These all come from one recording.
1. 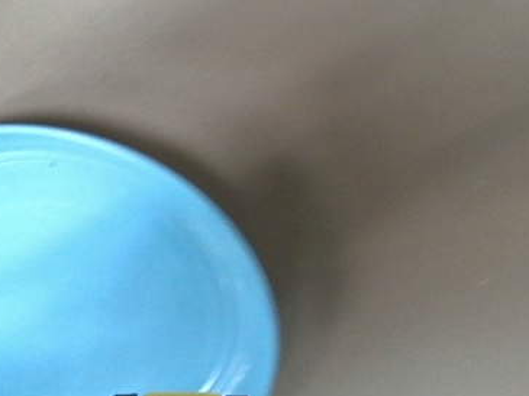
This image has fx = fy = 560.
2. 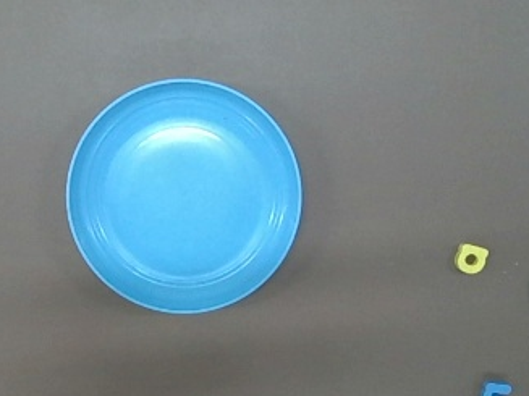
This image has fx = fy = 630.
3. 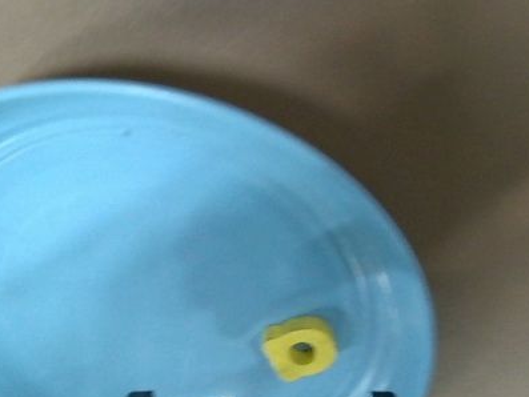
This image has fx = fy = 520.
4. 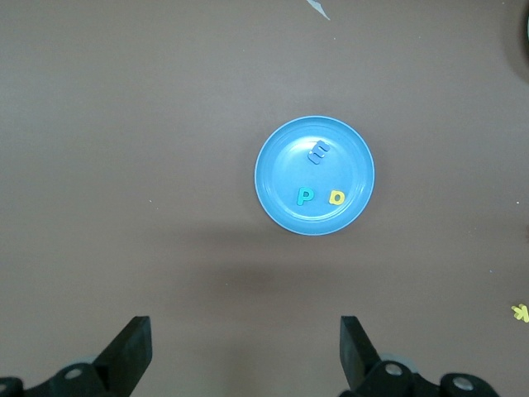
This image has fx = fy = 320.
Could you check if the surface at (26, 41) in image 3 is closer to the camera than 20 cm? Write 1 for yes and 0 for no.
1
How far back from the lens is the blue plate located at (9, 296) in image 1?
It's roughly 24.5 cm from the lens.
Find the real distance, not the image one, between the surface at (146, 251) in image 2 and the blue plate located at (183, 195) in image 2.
roughly 5.9 cm
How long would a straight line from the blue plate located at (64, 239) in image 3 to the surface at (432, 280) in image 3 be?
They're about 13.0 cm apart.
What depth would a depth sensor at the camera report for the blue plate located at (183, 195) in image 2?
I'd say 54.3 cm.
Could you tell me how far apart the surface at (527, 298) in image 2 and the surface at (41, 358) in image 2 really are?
They're about 44.5 cm apart.
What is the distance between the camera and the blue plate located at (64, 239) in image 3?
17.8 cm or so.
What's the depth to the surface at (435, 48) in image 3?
Approximately 14.8 cm.
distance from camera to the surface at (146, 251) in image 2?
Approximately 54.1 cm.
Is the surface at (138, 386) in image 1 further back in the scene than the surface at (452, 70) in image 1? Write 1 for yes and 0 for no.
1
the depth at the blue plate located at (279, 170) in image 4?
Roughly 54.6 cm.
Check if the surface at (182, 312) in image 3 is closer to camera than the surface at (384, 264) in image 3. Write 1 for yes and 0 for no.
0
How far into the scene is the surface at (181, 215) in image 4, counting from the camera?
The camera is 56.8 cm from the surface at (181, 215) in image 4.
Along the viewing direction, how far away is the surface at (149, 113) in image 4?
Depth: 54.5 cm.
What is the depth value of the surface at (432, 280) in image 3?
It's roughly 18.4 cm from the lens.
